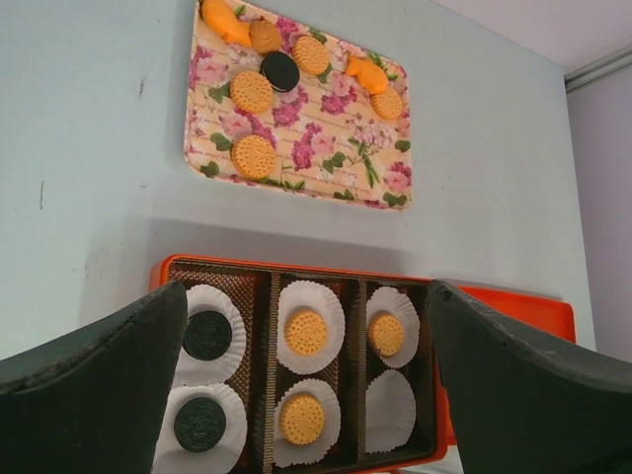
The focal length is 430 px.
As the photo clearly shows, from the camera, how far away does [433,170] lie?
610 millimetres

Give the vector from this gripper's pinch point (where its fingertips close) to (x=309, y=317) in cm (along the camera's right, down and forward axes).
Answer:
(-0.4, 6.8, 30.3)

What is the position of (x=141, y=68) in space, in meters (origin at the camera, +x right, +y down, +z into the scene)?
(-0.173, -0.167, 0.417)

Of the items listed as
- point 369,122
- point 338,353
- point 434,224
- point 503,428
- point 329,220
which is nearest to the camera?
point 503,428

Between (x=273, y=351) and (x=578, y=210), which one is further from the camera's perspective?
(x=578, y=210)

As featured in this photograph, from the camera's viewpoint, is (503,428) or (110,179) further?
(110,179)

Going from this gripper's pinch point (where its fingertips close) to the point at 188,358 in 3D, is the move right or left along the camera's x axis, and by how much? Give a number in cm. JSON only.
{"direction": "left", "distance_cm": 11.4}

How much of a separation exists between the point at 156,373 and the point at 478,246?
23.34 inches

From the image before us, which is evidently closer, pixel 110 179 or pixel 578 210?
pixel 110 179

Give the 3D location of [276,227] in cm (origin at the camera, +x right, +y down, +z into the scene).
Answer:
(-4.4, -1.0, 46.7)

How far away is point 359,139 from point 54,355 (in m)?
0.496

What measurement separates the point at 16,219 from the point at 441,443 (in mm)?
479

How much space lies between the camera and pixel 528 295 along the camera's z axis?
2.223 feet

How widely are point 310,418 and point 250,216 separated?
0.716 feet

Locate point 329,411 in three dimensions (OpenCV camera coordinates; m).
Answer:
(0.014, 0.183, 0.445)

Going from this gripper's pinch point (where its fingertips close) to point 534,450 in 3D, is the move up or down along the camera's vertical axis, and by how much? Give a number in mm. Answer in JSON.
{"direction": "down", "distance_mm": 22}

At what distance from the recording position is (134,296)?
0.382m

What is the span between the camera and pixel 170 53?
43.5 cm

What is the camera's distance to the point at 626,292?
77.4 cm

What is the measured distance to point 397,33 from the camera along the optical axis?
2.017 ft

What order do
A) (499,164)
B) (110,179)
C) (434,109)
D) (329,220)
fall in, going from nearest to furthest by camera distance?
(110,179)
(329,220)
(434,109)
(499,164)

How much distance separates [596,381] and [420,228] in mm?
527

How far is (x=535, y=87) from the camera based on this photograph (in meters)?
0.786

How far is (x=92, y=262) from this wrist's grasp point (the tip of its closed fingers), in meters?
0.292

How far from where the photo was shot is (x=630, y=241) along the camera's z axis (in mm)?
777

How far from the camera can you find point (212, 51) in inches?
18.00

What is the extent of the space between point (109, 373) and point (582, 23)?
900 mm
